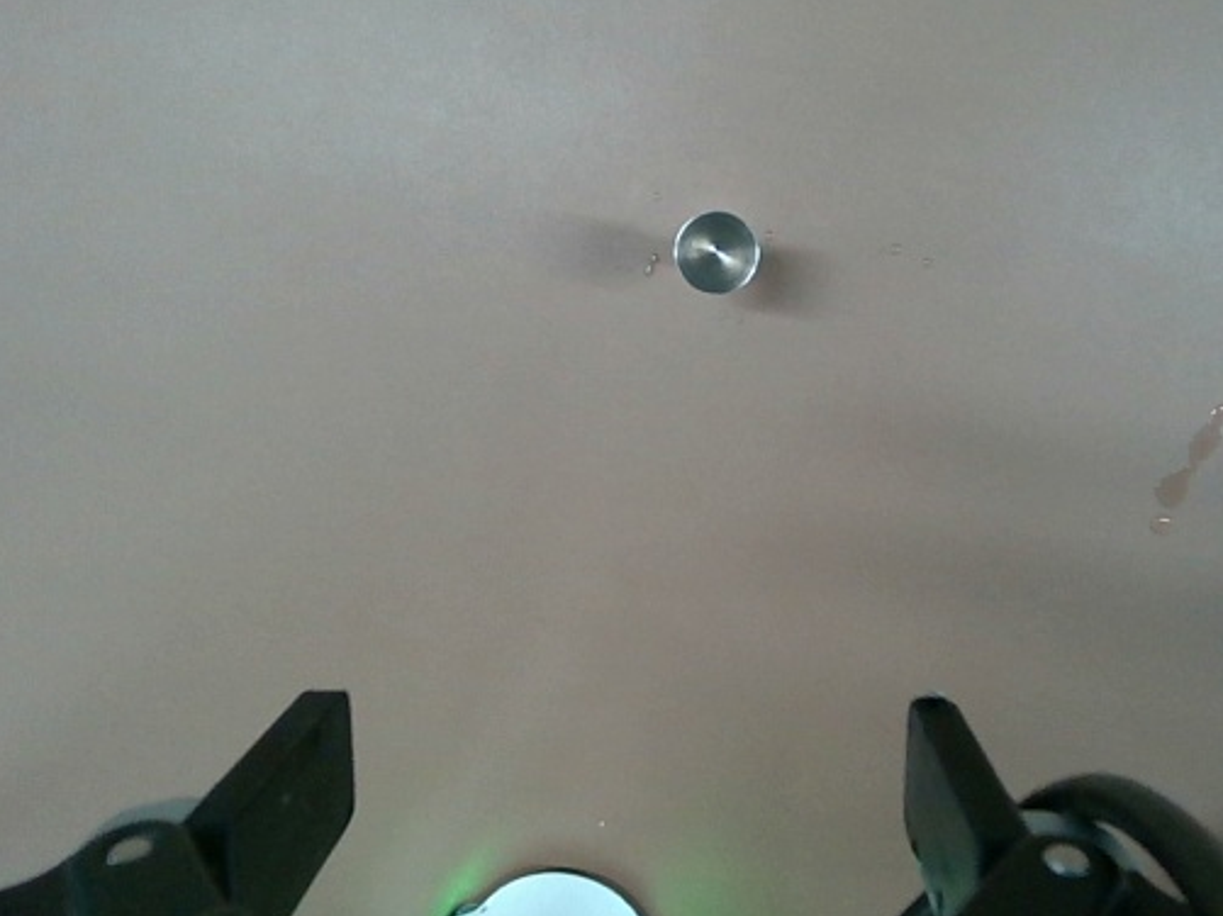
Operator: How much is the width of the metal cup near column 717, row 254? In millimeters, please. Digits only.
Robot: 53
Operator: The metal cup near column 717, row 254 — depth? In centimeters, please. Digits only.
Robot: 55.0
